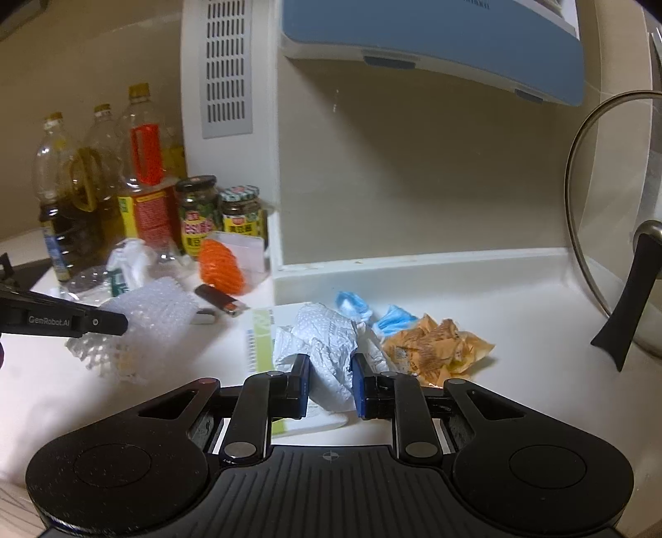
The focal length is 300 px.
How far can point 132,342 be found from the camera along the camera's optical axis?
232mm

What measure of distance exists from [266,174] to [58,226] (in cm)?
34.7

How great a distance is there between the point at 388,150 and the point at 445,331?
172 millimetres

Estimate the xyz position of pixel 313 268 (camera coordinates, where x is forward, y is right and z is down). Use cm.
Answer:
(31.6, -1.0, -1.4)

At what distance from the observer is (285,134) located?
252 millimetres

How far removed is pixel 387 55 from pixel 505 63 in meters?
0.107

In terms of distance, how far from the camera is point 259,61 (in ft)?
1.261

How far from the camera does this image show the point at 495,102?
0.838ft

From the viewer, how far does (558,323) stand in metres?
0.312

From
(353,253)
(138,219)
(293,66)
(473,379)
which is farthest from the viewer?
(138,219)

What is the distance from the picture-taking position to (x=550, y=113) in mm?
264

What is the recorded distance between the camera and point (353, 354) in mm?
131

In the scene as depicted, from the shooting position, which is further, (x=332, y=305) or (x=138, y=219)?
(x=138, y=219)

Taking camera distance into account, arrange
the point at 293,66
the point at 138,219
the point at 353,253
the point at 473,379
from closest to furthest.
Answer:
the point at 293,66, the point at 473,379, the point at 353,253, the point at 138,219

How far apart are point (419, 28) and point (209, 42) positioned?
366mm

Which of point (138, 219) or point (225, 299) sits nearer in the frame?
point (225, 299)

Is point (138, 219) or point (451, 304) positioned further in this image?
point (138, 219)

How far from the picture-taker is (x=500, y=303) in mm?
353

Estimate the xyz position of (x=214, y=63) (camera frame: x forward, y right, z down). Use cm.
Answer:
(37.1, -16.8, -33.8)

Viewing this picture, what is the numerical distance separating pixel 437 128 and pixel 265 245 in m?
0.305

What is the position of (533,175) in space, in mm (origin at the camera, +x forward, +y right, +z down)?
(308, 265, -133)

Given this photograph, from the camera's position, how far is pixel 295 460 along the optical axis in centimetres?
5.3

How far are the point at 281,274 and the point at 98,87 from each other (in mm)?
562
